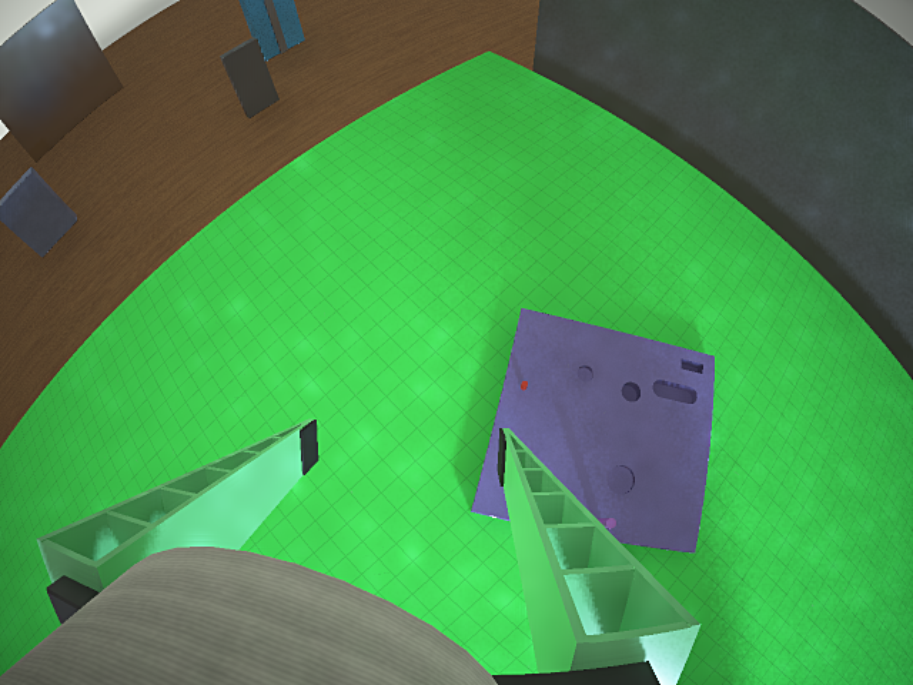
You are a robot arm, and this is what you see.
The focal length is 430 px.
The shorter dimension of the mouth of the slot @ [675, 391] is 0.5 in.
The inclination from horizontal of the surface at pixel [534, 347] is 0°.
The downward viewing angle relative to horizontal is 67°.
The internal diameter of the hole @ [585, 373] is 0.4 in.
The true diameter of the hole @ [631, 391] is 0.6 in.
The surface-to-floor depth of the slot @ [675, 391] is 0.3 in.
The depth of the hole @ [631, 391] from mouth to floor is 0.3 in.
